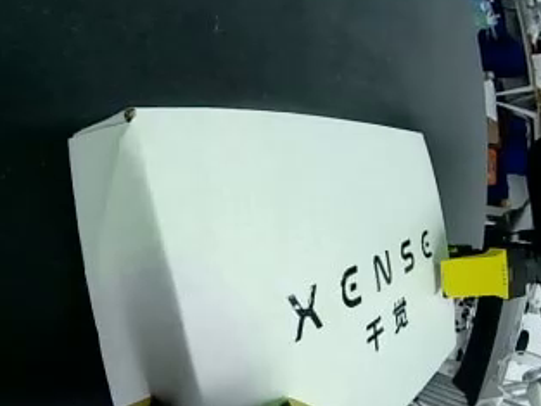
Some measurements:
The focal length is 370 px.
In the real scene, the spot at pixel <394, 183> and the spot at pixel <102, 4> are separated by 15 centimetres, point to point.
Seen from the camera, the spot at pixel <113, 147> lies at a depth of 9 centimetres.
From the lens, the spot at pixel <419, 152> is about 20 centimetres away.
